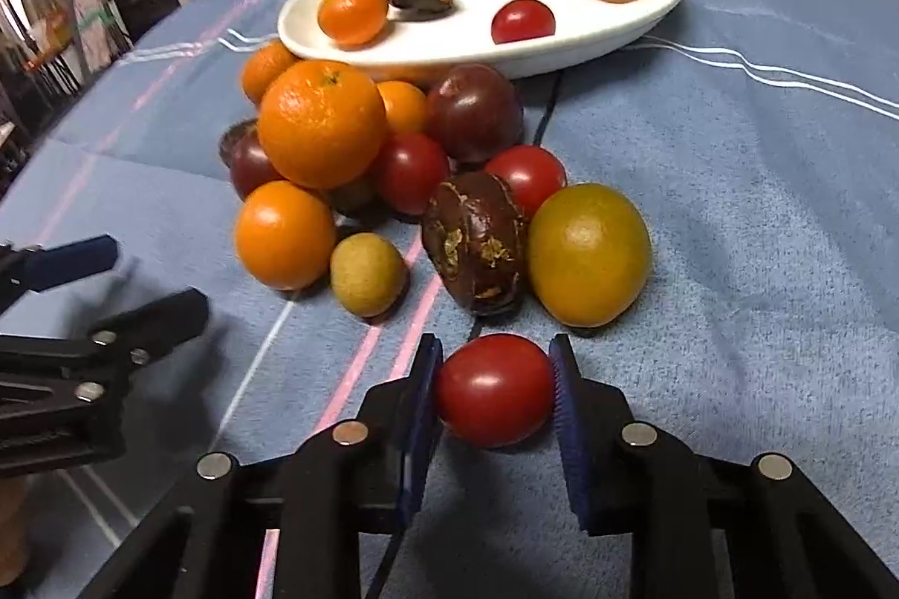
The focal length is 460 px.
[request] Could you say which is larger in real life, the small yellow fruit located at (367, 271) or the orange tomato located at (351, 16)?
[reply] the orange tomato
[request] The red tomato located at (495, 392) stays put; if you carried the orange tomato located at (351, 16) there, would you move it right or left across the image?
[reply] right
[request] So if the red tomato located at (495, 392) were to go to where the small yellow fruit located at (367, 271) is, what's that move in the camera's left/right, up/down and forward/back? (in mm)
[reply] left 40 mm, up 25 mm, forward 37 mm
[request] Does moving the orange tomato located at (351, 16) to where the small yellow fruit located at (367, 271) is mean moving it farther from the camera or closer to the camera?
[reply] closer
